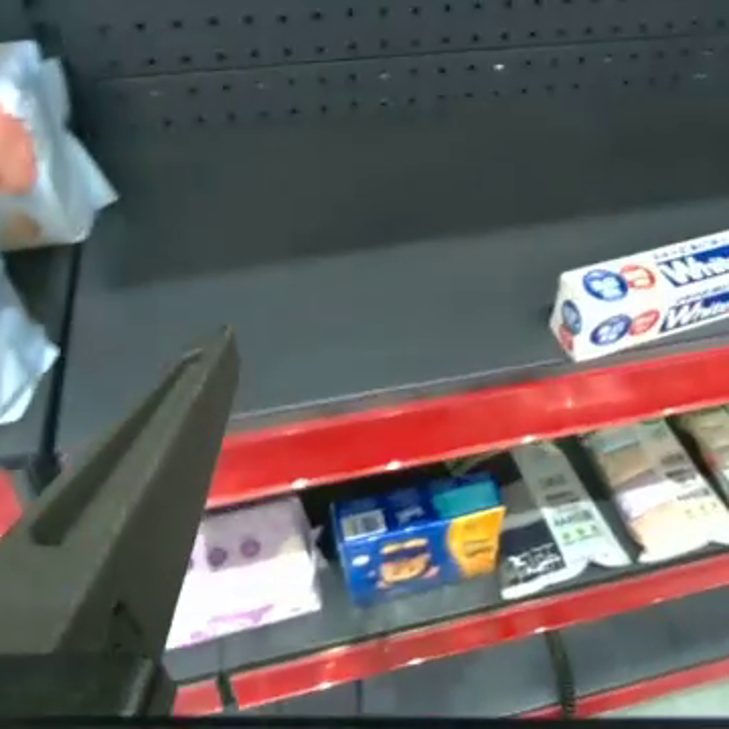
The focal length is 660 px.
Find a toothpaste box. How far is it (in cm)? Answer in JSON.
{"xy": [659, 292], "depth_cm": 38.3}
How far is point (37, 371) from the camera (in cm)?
36.9
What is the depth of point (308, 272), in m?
0.44
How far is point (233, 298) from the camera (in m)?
0.42
